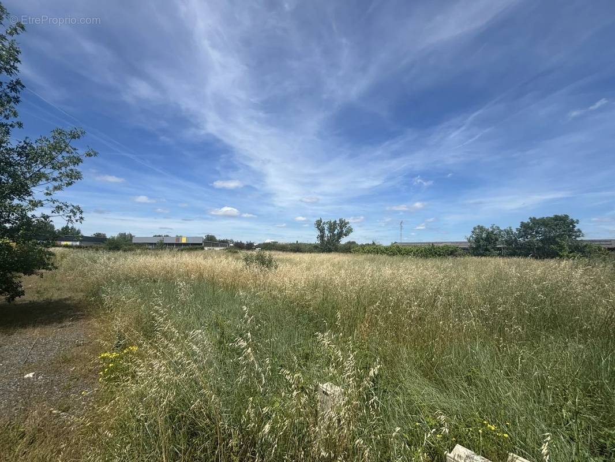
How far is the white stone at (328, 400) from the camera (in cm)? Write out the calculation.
Edge pixels: (325, 382), (325, 414)
Real size ≈ 26.1 cm
Size in pixels = 414 - 382 = 32 px
Focal length ≈ 250 px
Distance = focal length · real size / size in pixels = 250 · 26.1 / 32 = 203.9 cm
